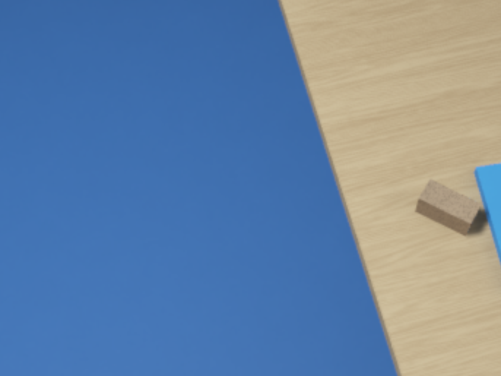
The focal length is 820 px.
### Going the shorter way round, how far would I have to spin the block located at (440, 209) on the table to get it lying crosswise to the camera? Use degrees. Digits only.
32

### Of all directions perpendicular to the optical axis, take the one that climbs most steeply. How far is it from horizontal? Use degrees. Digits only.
28

